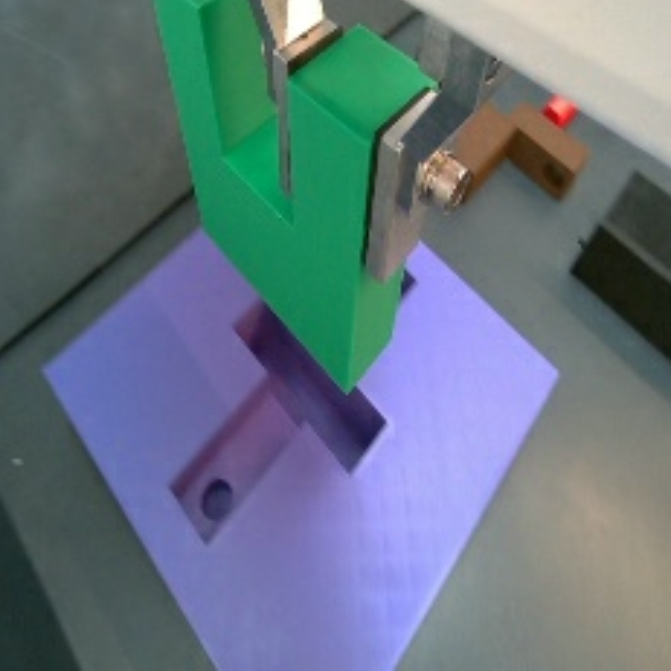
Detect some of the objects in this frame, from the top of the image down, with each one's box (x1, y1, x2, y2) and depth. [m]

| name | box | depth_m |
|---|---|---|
| red plastic object | [543, 96, 578, 128] | 0.448 |
| brown plastic block | [453, 102, 514, 200] | 0.409 |
| brown plastic block | [508, 105, 587, 200] | 0.408 |
| purple square board | [46, 232, 558, 671] | 0.246 |

